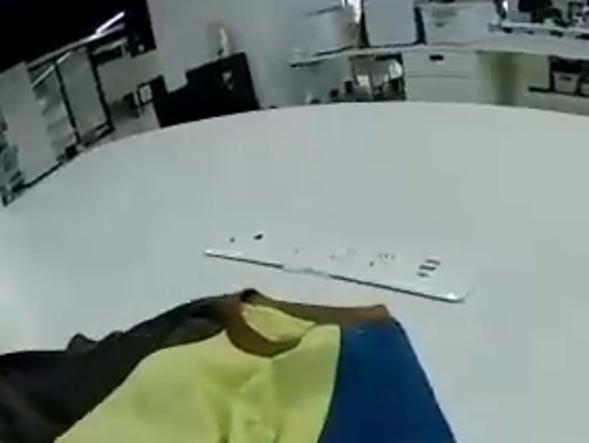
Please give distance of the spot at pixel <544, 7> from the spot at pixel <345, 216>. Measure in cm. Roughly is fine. 521 centimeters.
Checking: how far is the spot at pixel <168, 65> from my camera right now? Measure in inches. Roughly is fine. 114 inches.
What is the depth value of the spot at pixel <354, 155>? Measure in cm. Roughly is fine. 66 centimeters.
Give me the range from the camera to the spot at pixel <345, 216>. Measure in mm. 478 millimeters.
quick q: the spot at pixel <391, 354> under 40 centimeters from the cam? Yes.
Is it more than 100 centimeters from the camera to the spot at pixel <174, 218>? No.
